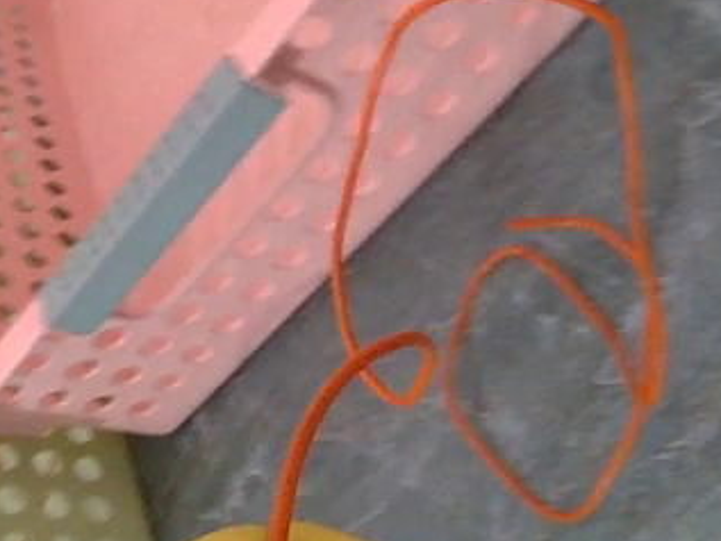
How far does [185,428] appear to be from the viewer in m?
0.295

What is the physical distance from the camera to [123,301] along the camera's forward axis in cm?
22.2

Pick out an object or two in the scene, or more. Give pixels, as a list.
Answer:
- orange cable (296,458)

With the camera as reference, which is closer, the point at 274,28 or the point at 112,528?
the point at 274,28

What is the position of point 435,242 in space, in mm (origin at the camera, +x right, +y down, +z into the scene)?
(20, -8, 242)

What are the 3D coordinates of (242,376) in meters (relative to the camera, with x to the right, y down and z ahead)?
(-0.038, 0.033, 0.282)

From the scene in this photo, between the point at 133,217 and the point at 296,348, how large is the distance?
9.0cm

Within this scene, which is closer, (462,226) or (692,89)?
(692,89)

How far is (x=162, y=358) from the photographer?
0.823ft

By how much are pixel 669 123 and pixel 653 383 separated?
5.8 centimetres

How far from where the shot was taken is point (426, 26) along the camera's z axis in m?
0.197

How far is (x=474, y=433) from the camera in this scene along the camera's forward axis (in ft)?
0.722

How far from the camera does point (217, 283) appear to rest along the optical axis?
0.238 metres

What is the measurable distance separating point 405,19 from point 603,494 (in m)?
0.109

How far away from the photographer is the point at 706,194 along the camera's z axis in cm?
19.5

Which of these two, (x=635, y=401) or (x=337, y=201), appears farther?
(x=337, y=201)

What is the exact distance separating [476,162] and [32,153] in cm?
20.4

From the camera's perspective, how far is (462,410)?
0.224 meters
